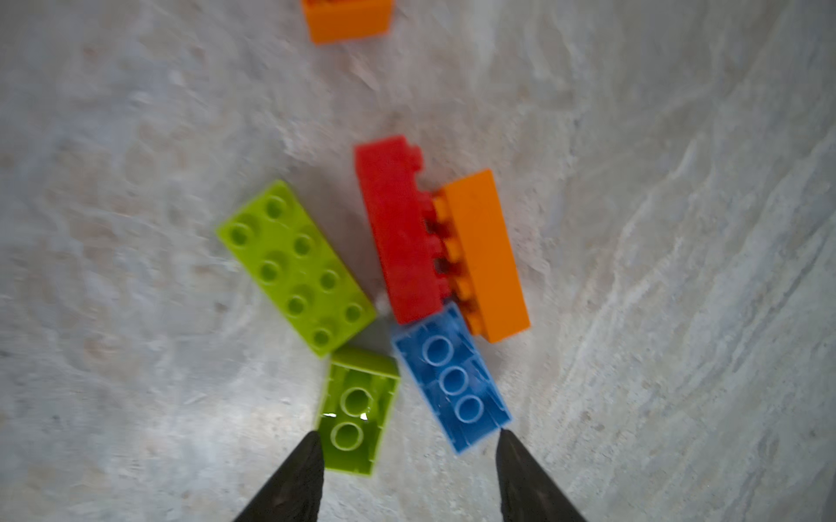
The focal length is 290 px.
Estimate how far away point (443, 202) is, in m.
0.115
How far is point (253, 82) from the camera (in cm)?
12.6
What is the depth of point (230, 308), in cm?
13.6
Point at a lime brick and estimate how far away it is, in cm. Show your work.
Location: (271, 234)
Edge pixels: (267, 294), (330, 247)
Span in pixels = sqrt((330 - 267)**2 + (294 - 247)**2) = 79 px
Actual span ~ 3.1 cm
Depth = focal length * actual span / span in pixels = 290 * 3.1 / 79 = 11.4 cm
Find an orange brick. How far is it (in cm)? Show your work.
Location: (468, 211)
Edge pixels: (459, 180), (499, 340)
Span in pixels = sqrt((499 - 459)**2 + (340 - 180)**2) = 165 px
Actual span ~ 6.4 cm
Depth = focal length * actual span / span in pixels = 290 * 6.4 / 165 = 11.2 cm
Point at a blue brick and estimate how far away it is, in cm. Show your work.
Location: (433, 345)
Edge pixels: (422, 392), (484, 362)
Span in pixels = sqrt((484 - 422)**2 + (392 - 362)**2) = 69 px
Actual span ~ 3.1 cm
Depth = focal length * actual span / span in pixels = 290 * 3.1 / 69 = 13.0 cm
